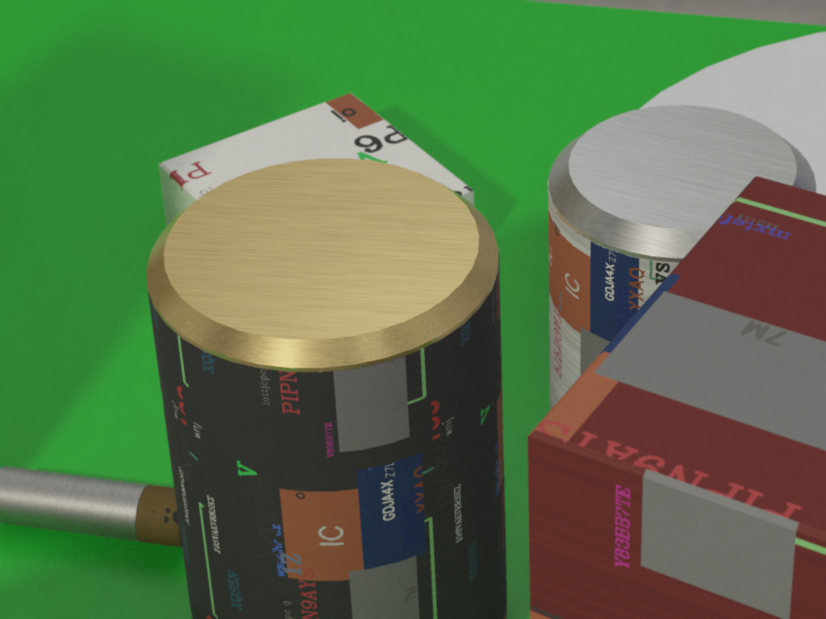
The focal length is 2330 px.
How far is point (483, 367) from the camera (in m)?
0.485
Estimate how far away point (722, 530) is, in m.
0.286
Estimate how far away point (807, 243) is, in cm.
32.5
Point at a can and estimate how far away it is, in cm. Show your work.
Location: (334, 396)
Endpoints: (161, 394), (502, 386)
Apparent span = √((502 − 161)² + (394 − 386)²) = 341 px
Physical span ≈ 7.2 cm
Depth = focal length × physical span / apparent span = 2330 × 7.2 / 341 = 49.2 cm
